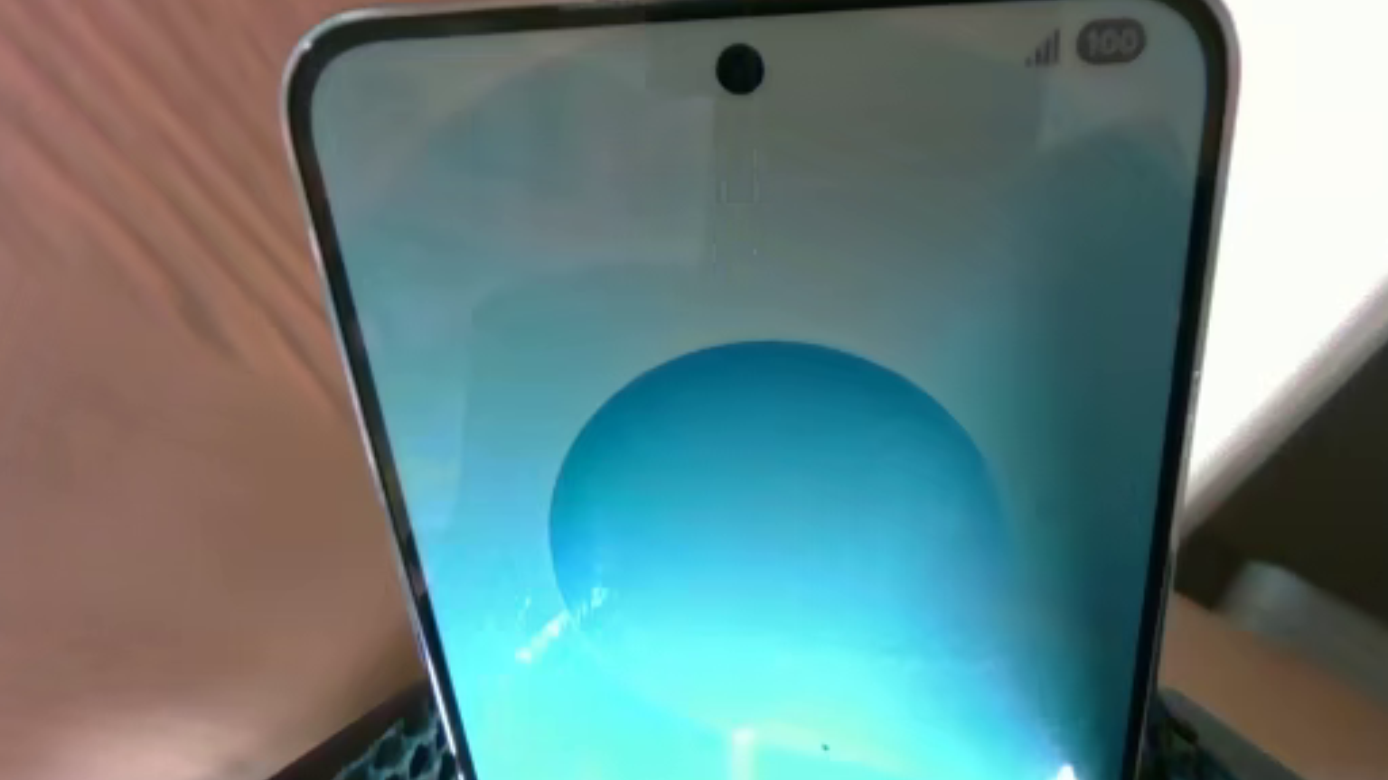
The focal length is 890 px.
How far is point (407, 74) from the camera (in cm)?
6.7
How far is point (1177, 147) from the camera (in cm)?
6.7
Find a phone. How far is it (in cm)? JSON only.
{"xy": [765, 234], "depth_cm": 7.0}
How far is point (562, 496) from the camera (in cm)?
7.9
